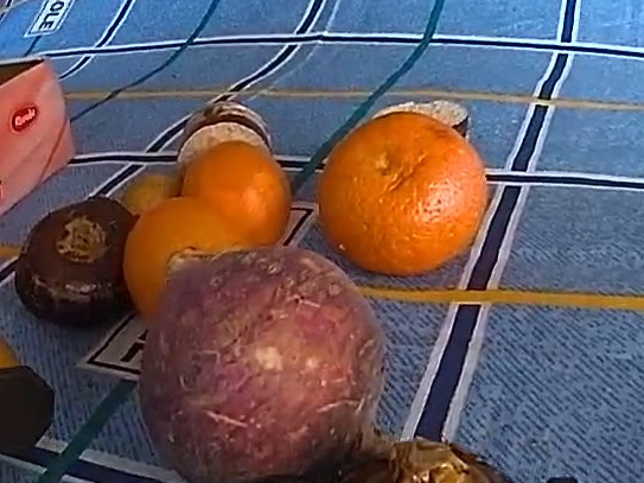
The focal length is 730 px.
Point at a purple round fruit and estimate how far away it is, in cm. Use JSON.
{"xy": [263, 362], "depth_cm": 11.6}
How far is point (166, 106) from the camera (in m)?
0.344
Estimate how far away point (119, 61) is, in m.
0.424
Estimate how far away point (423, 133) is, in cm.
19.7
